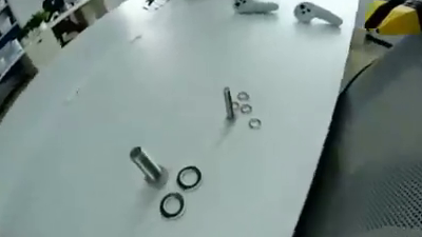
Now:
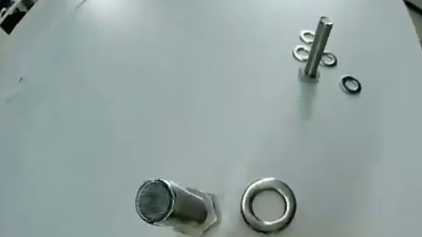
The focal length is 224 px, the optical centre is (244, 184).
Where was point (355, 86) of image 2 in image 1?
[256, 125]
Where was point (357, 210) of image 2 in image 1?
[237, 187]
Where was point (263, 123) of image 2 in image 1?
[199, 141]
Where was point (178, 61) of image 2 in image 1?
[170, 106]
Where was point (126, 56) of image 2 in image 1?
[145, 97]
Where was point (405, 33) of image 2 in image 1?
[327, 85]
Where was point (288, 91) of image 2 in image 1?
[217, 125]
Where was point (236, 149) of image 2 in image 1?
[183, 151]
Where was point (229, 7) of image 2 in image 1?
[206, 74]
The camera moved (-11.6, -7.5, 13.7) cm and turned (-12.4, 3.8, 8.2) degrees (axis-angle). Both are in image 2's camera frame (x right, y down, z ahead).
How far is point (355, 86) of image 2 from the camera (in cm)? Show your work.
Match in image 1: (256, 125)
Lens distortion: too large to triangulate
Depth by eye ≈ 16.5 cm
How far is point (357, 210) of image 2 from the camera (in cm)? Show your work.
Match in image 1: (237, 187)
Lens distortion: too large to triangulate
Depth by eye ≈ 15.0 cm
